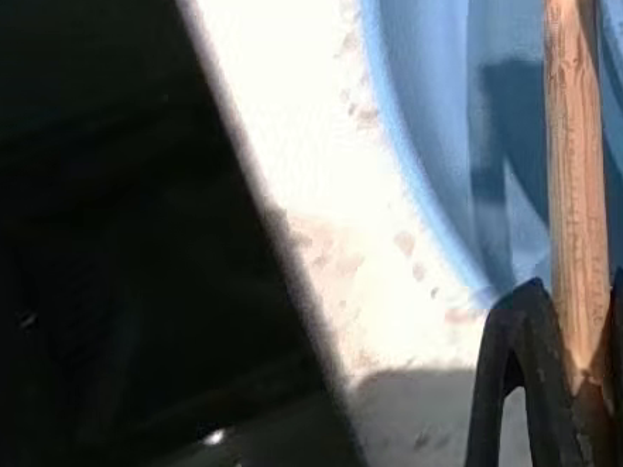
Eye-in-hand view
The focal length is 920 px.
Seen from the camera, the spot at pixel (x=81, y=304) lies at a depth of 17.5 centimetres.
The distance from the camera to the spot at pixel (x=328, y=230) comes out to 17.4 centimetres.
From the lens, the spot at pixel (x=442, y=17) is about 16.7 centimetres away.
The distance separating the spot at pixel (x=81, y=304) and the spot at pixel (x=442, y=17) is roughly 8.2 centimetres.
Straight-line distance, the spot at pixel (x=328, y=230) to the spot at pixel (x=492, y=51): 4.4 centimetres.
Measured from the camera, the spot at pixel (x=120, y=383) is 17.0 centimetres away.
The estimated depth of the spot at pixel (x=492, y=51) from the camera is 17.0 centimetres.
